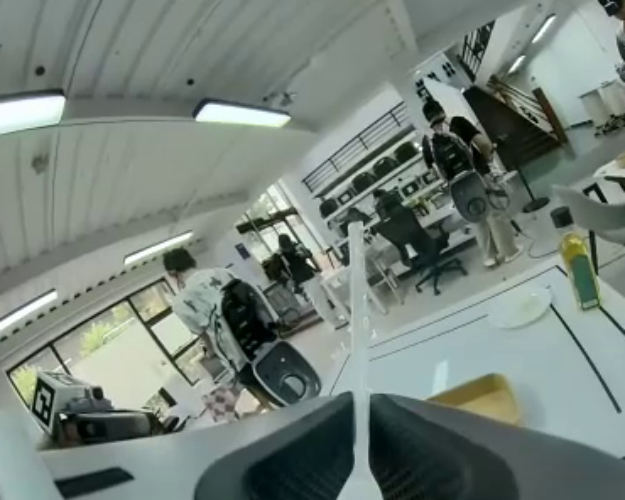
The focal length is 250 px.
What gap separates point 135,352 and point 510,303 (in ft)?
18.173

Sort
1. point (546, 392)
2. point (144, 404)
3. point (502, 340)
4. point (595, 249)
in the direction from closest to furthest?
point (546, 392) < point (502, 340) < point (595, 249) < point (144, 404)

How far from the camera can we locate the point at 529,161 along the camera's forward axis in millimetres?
4353

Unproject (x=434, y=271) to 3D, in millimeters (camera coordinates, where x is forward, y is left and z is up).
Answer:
(2848, -1470, -246)

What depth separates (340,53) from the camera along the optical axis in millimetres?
2697

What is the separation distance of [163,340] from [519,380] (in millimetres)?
5550

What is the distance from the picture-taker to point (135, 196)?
2910mm

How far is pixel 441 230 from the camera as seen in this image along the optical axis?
2.653 metres

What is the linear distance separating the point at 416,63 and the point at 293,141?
228.8 centimetres

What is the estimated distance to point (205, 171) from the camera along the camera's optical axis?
3455mm

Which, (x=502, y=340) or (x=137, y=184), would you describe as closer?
(x=502, y=340)

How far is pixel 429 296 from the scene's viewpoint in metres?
2.694

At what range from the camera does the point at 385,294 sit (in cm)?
358.3

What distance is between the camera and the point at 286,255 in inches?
136.34

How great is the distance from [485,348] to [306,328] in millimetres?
4444

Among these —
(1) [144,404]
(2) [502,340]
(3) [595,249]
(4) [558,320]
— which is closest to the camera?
(4) [558,320]

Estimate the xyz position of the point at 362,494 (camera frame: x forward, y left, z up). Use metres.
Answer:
(0.343, -0.071, -0.440)

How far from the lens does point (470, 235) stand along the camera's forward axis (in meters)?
3.115

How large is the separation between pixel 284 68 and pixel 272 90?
31.7 cm

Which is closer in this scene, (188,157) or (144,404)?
(188,157)

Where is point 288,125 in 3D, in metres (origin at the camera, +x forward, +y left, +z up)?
(3.579, 0.389, 1.787)

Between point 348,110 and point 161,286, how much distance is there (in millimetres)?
4734

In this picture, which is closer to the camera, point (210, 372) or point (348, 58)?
point (210, 372)
